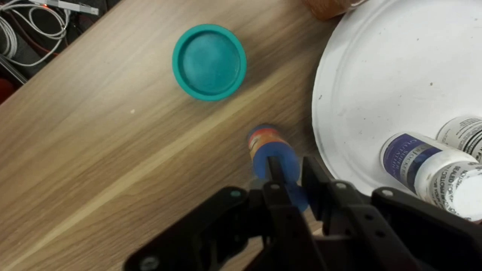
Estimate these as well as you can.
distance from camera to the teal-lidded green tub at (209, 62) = 193 mm
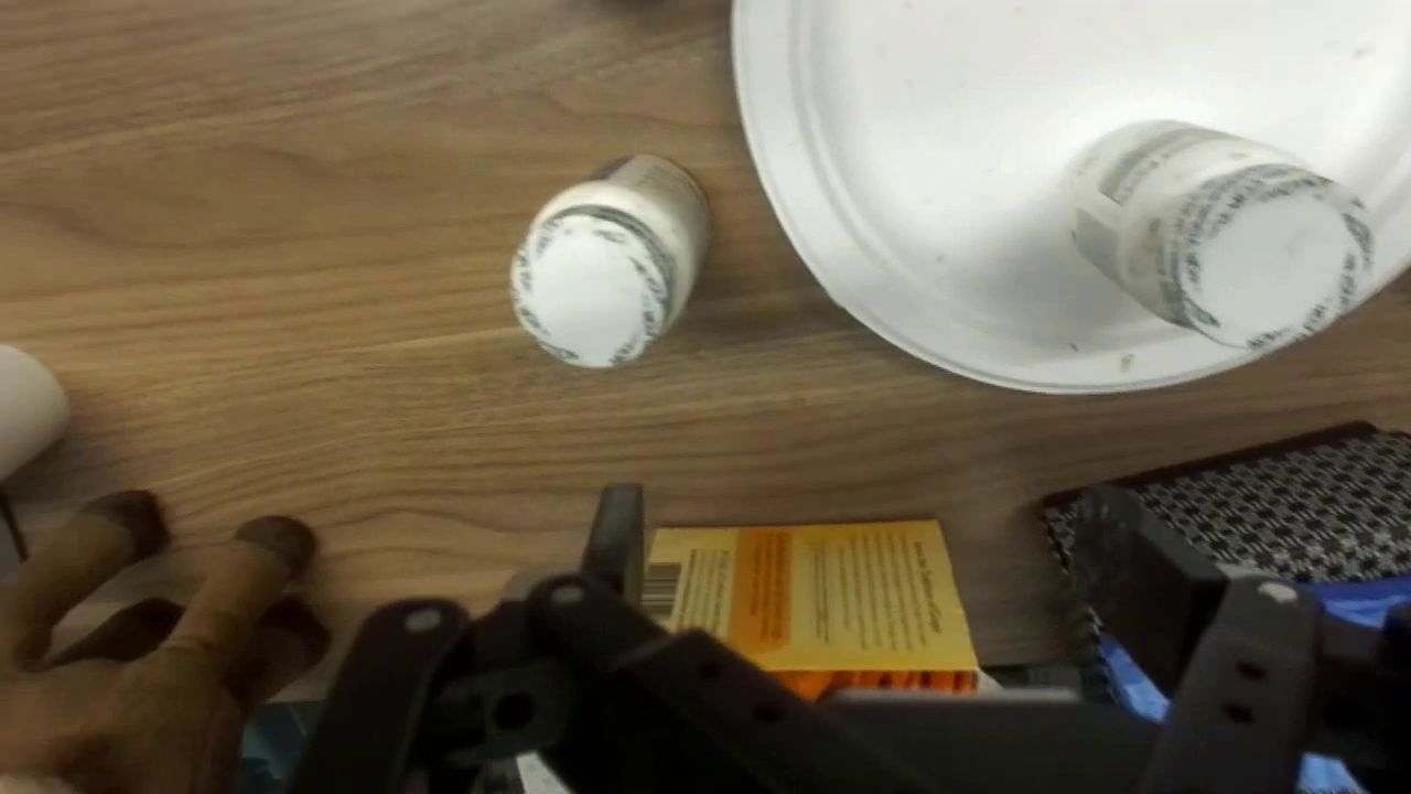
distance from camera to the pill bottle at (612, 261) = 197 mm
